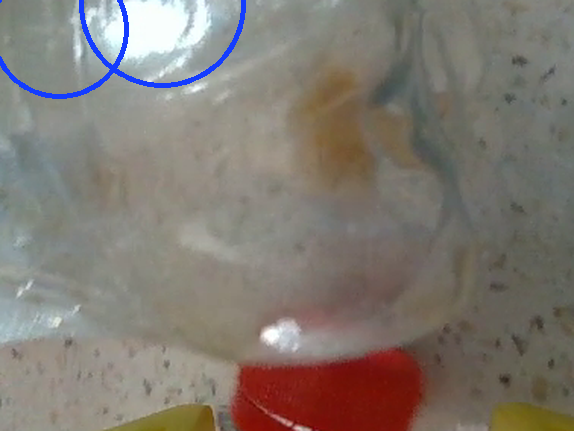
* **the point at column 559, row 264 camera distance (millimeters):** 92
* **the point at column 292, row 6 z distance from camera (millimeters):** 95
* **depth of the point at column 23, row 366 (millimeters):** 164
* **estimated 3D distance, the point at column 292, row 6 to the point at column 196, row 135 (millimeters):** 26
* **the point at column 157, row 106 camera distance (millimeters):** 104
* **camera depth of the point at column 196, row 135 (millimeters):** 102
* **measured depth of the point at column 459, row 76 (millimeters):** 96
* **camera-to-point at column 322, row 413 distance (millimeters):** 92
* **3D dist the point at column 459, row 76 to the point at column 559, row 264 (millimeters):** 35
